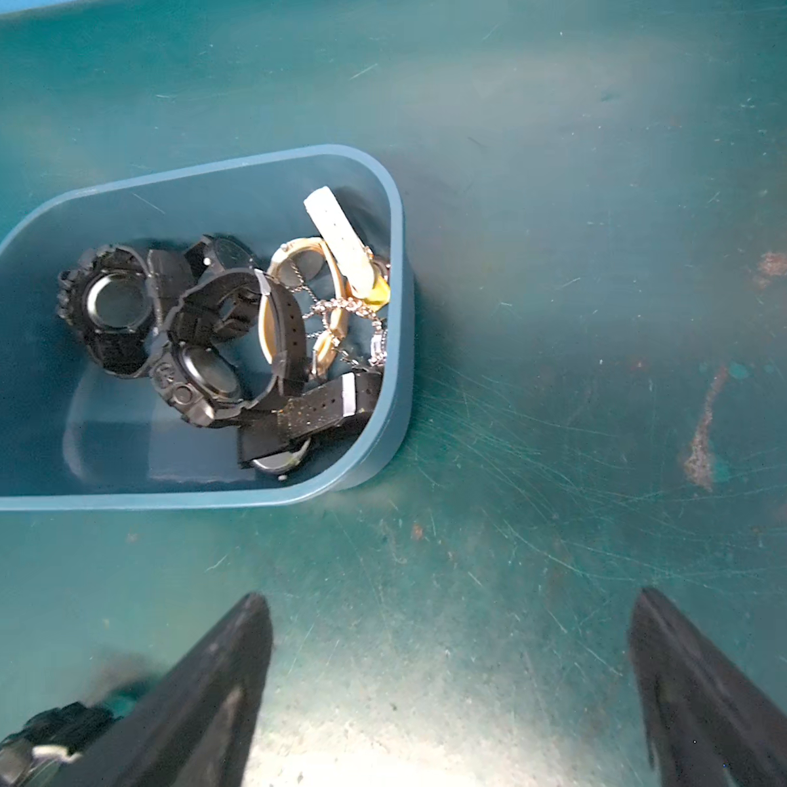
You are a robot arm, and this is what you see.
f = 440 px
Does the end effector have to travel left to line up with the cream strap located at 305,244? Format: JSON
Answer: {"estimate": true}
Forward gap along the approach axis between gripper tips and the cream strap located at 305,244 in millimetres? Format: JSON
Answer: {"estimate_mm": 197}
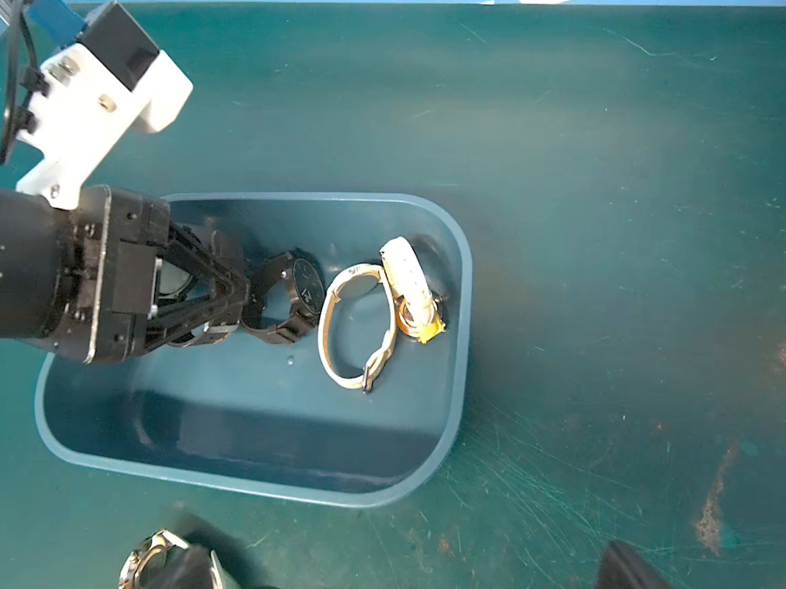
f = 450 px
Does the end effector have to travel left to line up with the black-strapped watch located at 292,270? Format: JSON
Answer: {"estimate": true}
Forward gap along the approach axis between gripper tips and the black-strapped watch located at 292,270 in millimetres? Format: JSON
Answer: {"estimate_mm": 215}
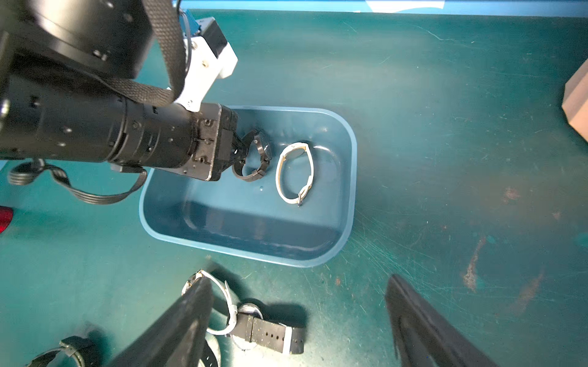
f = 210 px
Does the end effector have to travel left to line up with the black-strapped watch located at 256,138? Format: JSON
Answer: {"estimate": true}
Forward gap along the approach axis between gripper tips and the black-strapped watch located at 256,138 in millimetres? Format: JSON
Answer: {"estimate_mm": 201}
